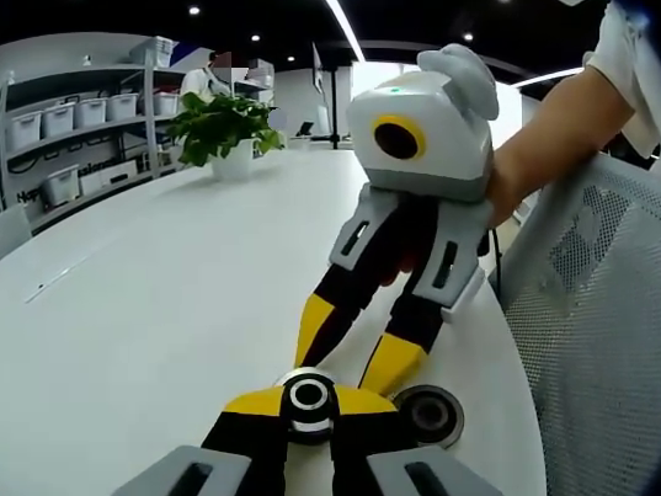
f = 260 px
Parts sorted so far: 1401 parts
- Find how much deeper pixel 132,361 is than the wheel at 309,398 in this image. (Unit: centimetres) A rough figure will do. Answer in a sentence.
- The front-to-back separation from the wheel at 309,398 back to pixel 132,361 is 3 cm.
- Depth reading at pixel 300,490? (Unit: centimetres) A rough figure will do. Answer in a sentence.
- Pixel 300,490 is at a depth of 8 cm.
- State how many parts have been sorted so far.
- So far, 1401 parts have been sorted.
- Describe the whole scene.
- Two grippers with black and yellow fingers are working with round, ring-like parts on a white table, and a person's arm reaches in from the right to hold one of the grippers. A leafy plant in a white pot stands farther back on the table. Behind it are shelves of pale bins, a person in light clothing and a dark ceiling with bright lights.
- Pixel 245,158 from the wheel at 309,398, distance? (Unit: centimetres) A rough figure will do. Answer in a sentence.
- Going straight from pixel 245,158 to the wheel at 309,398 covers 77 cm.
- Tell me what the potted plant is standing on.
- The potted plant is standing on the white table.
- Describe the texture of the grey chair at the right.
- The grey chair has a mesh-like surface covered in small holes.
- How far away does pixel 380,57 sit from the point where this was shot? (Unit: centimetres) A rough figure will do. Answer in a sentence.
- The depth of pixel 380,57 is 416 cm.
